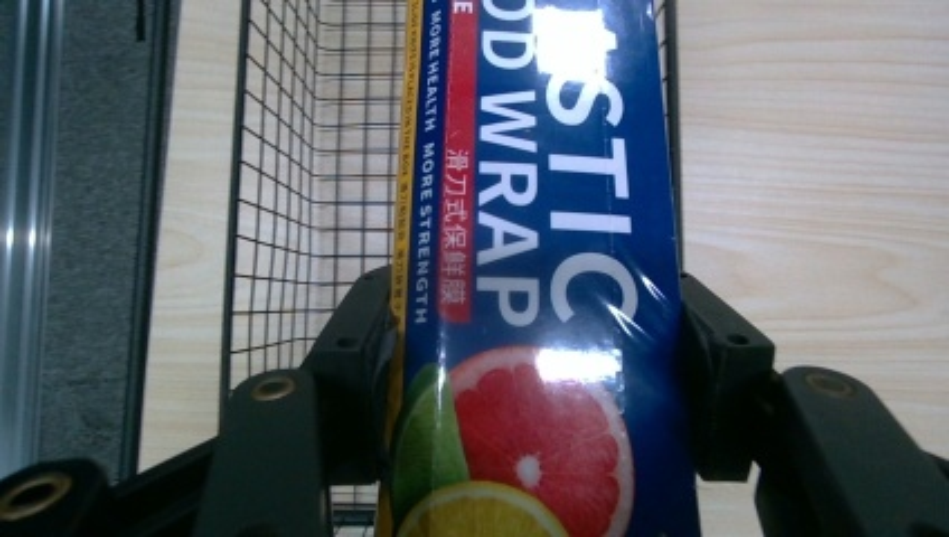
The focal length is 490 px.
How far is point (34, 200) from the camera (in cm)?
90.2
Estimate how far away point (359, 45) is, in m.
0.246
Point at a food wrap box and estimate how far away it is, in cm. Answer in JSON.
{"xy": [538, 448], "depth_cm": 7.5}
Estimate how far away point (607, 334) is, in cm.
8.1
